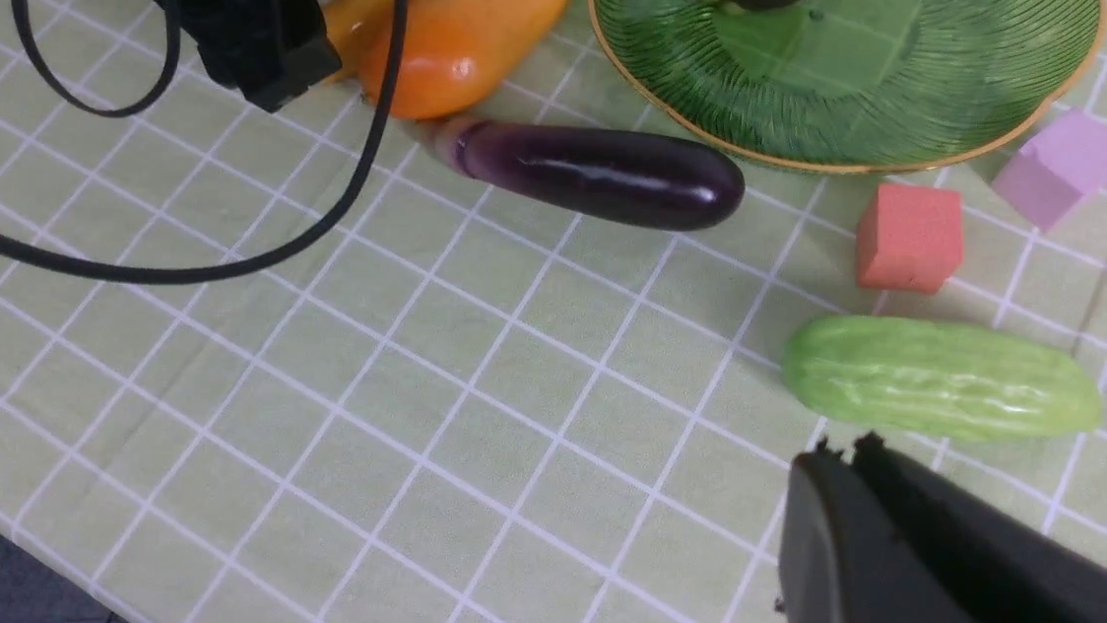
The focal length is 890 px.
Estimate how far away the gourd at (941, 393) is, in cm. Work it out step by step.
Real size ≈ 4.6 cm
Opposite edges: (936, 436), (950, 322)
Size in pixels = √((950 − 936)² + (436 − 322)²) = 115 px
Distance from the camera = focal length × real size / size in pixels = 890 × 4.6 / 115 = 35.6 cm
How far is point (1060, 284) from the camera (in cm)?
41.3
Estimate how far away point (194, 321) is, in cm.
44.2
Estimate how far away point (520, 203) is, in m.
0.46
